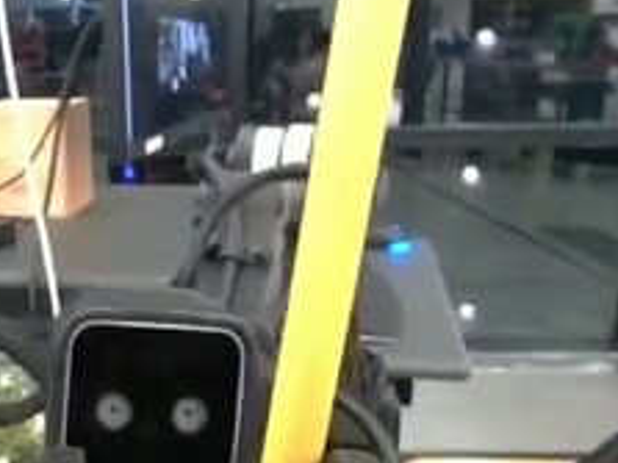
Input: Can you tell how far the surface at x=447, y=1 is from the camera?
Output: 3.514 meters
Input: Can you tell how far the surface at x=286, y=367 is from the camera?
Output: 0.105 meters
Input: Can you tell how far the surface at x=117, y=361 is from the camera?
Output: 0.208 meters
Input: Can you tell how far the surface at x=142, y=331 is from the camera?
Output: 0.210 meters
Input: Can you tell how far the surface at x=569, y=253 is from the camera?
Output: 3.741 meters
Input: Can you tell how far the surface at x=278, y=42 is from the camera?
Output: 3.473 meters
